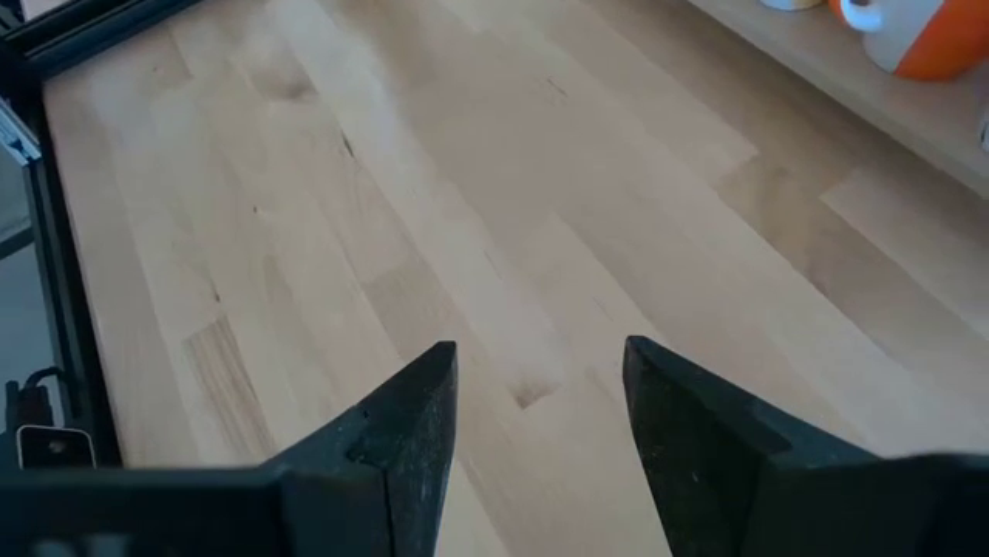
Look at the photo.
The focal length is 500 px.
> Before approaching the white handle, how far must I move horizontally and vertically to be lined up?
19.9 cm to the right, 9.3 cm up.
> Before approaching the mug near 924,33, how far must I move horizontally and vertically to be lined up?
22.0 cm to the right, 8.5 cm up.
> Would the mug near 924,33 remain out ahead of the end effector after it moves 8.2 cm forward? (yes/no)
Yes.
> With 40 cm more along my pointing direction, would I still be short of the white handle? (yes/no)
No.
